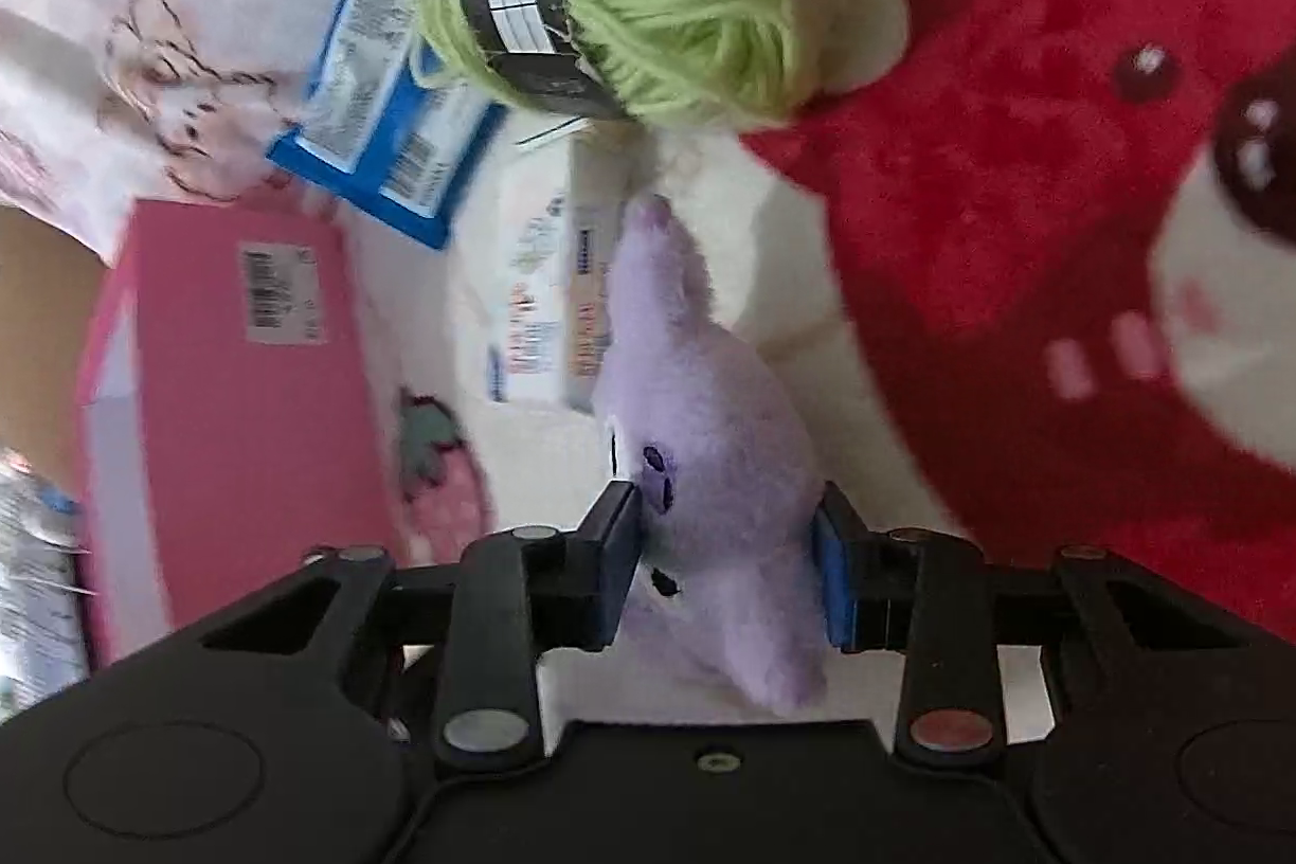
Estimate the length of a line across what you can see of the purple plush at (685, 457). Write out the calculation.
Real span ≈ 3.5 cm
Edge pixels: (613, 467), (810, 442)
Apparent span = √((810 - 613)² + (467 - 442)²) = 199 px
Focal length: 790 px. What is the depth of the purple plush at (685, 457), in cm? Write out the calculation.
Depth = focal length × real span / apparent span = 790 × 3.5 / 199 = 13.9 cm
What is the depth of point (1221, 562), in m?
0.117
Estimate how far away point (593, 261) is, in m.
0.218
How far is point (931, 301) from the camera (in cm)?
16.2
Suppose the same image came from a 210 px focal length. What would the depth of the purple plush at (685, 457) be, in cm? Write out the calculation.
Depth = focal length × real span / apparent span = 210 × 3.5 / 199 = 3.7 cm
